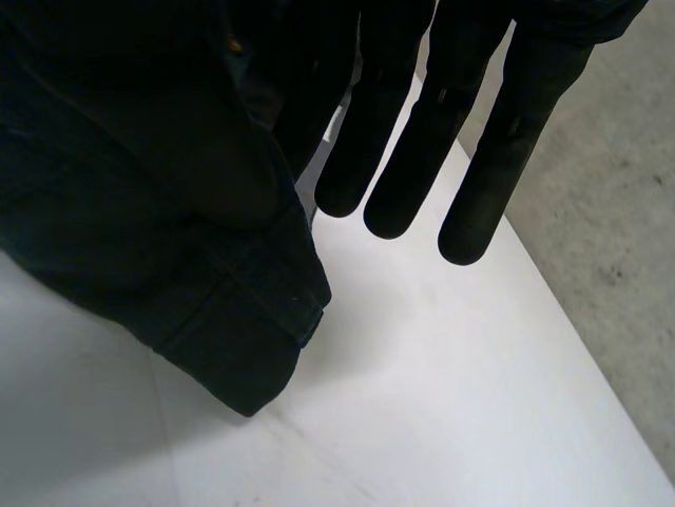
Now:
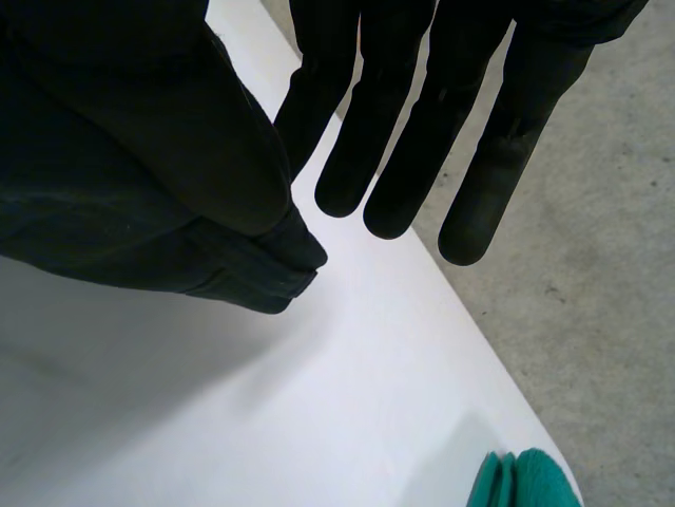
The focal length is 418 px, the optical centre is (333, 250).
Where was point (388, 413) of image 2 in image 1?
out of view
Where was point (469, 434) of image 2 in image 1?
out of view
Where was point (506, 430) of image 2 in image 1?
out of view
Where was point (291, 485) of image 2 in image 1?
out of view
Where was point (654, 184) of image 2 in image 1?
out of view
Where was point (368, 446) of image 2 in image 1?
out of view
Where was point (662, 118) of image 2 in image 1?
out of view
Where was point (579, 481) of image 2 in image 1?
out of view
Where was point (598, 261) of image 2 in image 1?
out of view
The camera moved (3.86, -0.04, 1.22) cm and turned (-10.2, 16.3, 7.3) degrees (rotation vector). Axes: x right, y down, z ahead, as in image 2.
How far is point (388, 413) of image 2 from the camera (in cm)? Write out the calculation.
Same point in image 1: out of view, so can't triangulate
Depth by eye ~ 27.4 cm
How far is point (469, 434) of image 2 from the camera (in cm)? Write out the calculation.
Same point in image 1: out of view, so can't triangulate
Depth by eye ~ 35.4 cm
